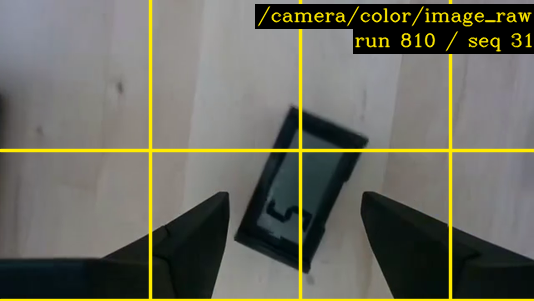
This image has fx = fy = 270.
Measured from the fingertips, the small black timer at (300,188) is 0.2 inches away.
